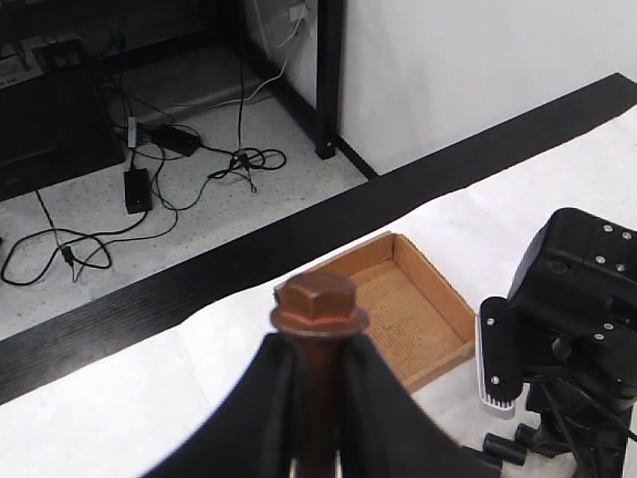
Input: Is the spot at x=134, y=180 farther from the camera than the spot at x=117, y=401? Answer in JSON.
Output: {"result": true}
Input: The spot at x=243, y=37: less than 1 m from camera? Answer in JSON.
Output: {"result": false}
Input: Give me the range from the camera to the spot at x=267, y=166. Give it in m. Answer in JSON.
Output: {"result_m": 1.77}
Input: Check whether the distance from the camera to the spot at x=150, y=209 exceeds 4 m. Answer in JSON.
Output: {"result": false}
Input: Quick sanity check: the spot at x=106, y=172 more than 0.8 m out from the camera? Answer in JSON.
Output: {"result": true}
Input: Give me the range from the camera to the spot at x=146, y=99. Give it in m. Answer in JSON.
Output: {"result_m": 1.98}
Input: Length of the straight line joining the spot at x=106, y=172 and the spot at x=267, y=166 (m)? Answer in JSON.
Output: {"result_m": 0.52}
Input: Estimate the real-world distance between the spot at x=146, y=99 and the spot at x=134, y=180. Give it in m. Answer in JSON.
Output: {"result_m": 0.43}
